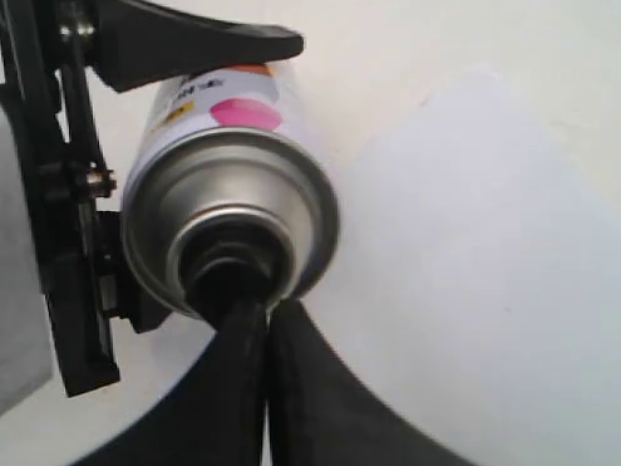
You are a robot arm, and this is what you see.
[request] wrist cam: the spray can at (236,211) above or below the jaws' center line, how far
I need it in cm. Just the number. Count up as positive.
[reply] 2.4
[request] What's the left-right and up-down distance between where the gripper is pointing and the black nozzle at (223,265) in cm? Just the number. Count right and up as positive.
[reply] [-0.9, 1.5]
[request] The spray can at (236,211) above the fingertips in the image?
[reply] yes
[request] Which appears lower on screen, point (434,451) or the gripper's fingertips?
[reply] point (434,451)
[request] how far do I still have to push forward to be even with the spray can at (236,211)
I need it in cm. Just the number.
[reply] 2.8
